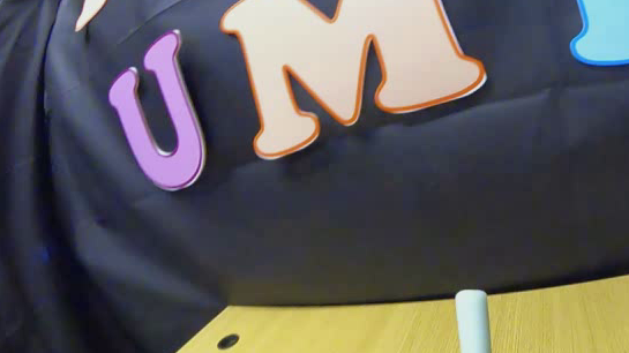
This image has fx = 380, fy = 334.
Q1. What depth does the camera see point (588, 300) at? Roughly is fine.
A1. 35 cm

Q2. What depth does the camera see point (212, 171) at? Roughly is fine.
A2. 66 cm

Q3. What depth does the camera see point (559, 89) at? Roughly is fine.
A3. 36 cm

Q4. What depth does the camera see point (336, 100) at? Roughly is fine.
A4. 50 cm

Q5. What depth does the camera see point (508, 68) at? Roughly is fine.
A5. 38 cm

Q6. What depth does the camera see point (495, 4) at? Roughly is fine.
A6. 37 cm

